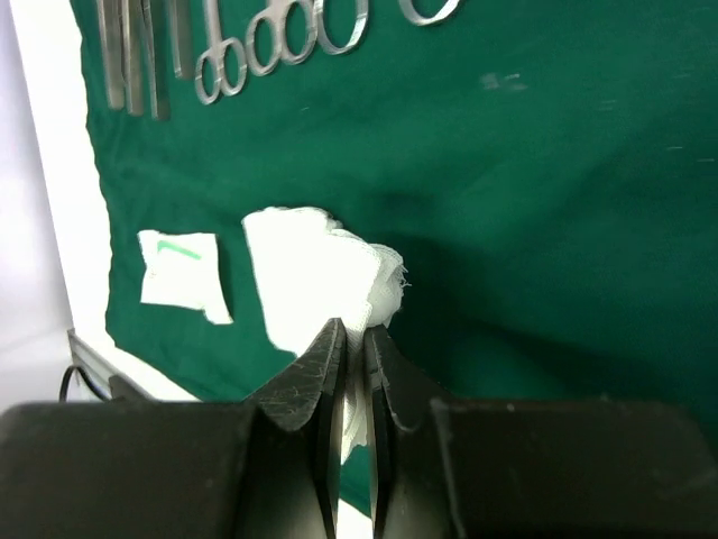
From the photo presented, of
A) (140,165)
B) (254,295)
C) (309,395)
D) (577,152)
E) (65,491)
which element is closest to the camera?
(65,491)

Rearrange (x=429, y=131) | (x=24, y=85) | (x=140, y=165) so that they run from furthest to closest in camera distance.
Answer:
(x=24, y=85), (x=140, y=165), (x=429, y=131)

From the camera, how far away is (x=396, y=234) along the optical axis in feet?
0.55

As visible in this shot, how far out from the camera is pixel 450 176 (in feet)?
0.48

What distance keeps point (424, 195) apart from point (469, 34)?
0.171ft

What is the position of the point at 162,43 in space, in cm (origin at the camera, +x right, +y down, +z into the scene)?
(-12.5, -14.4, 28.1)

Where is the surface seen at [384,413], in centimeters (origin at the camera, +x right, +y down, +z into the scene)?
(0.5, 2.5, 7.6)

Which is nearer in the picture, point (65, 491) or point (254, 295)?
point (65, 491)

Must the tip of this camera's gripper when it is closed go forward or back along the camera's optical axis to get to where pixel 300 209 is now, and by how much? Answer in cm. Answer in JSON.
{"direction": "forward", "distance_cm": 4.7}

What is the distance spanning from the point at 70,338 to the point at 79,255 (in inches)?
7.74

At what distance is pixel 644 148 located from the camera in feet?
0.35

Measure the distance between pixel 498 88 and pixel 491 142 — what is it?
0.051ft

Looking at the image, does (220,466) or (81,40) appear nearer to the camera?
(220,466)

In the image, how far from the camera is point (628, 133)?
0.361 feet

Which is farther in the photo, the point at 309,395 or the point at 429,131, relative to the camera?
the point at 429,131

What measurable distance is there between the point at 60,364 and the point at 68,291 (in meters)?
0.13

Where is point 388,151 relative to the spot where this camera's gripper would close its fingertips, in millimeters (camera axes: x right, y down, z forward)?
(15, -62, 14)

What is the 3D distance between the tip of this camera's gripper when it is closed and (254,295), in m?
0.12

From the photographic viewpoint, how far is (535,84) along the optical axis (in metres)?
0.12

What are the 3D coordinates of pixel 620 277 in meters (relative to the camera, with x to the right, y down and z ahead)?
(0.070, 0.003, 0.117)

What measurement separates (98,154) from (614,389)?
43.5cm

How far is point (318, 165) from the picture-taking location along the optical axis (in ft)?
0.63

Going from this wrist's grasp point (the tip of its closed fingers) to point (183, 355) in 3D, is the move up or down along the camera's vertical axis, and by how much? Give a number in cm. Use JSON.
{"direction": "down", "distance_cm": 4.9}

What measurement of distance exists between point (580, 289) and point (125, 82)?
1.137 feet

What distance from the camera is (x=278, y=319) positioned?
0.22m

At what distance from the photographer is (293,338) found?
21.2cm

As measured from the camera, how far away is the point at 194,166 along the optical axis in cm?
27.6
